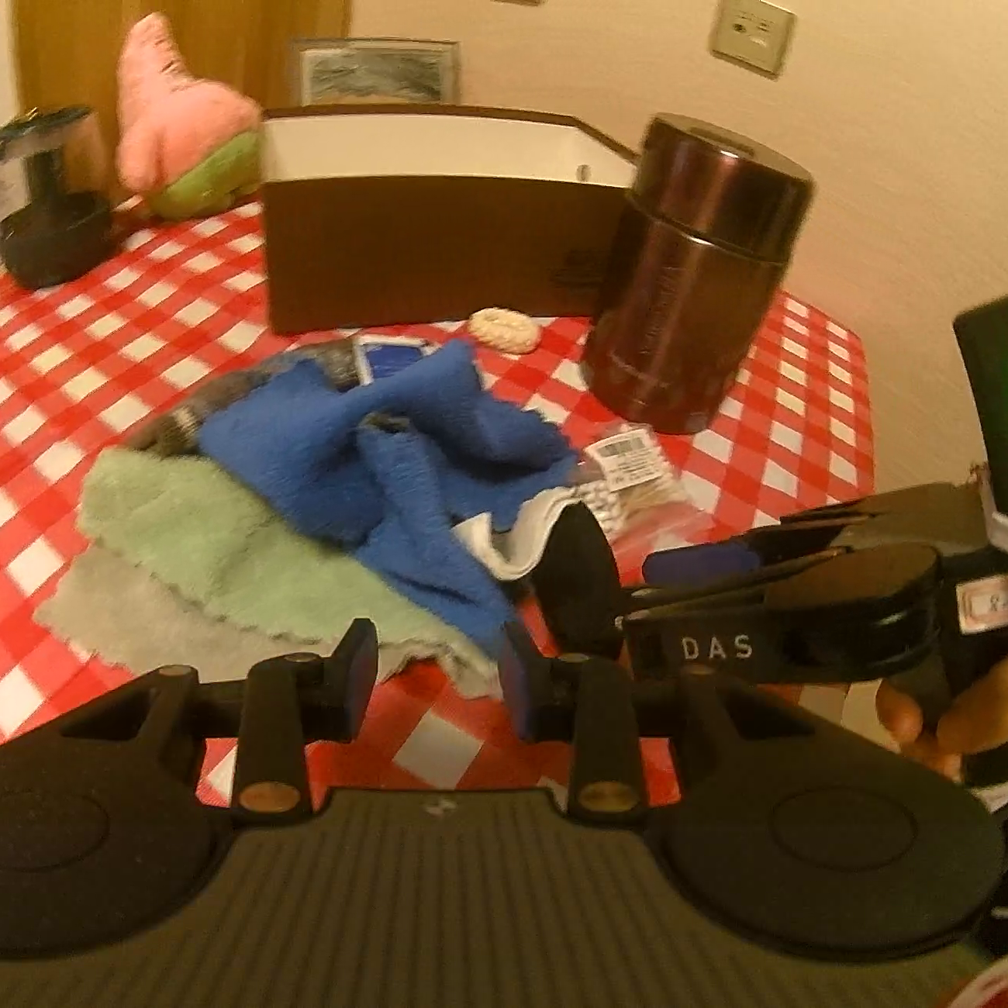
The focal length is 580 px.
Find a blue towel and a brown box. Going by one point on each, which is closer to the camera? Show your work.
Blue towel: at (376, 471), depth ≈ 21.7 cm
Brown box: at (398, 212), depth ≈ 34.3 cm
Depths: 21.7 < 34.3
Closer: blue towel
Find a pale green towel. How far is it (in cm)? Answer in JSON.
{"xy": [177, 516], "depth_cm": 24.2}
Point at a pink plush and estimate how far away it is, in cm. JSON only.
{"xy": [174, 117], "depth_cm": 43.0}
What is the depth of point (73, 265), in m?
0.422
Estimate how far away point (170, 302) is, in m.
0.417
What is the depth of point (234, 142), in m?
0.478
